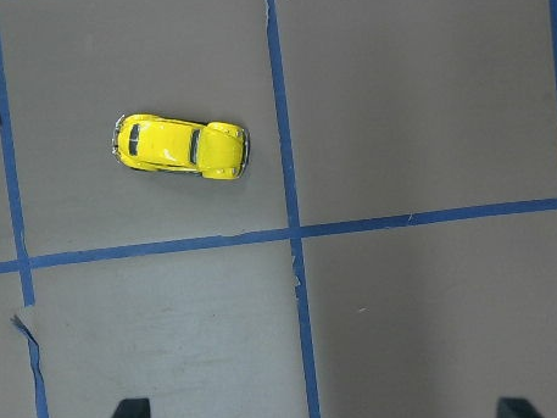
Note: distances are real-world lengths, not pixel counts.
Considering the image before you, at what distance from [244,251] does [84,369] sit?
0.178m

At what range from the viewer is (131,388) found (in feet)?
1.651

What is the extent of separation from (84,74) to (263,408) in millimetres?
334

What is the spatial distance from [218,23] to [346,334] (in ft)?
0.962

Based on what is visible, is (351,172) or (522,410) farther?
(351,172)

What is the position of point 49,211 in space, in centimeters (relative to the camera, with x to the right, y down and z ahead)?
(-20.2, 0.2, 49.6)

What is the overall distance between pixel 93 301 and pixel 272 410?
0.186 m

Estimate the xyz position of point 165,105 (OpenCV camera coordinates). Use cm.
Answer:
(-9.9, -9.0, 49.1)

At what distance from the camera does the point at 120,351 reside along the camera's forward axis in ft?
1.645

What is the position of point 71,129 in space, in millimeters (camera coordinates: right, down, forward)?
(-181, -69, 492)

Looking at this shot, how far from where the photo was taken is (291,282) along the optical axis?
1.630 feet

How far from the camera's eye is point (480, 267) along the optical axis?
0.494m

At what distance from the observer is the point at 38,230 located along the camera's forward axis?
0.497m

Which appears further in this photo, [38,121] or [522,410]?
[38,121]

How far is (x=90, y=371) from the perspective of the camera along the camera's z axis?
1.649 feet

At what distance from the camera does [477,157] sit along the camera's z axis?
1.605ft

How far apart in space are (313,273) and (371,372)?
102mm

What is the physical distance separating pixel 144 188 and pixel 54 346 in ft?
0.535

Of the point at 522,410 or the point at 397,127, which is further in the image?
the point at 397,127

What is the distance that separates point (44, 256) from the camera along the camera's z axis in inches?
19.61

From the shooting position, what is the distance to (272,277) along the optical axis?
1.630 ft
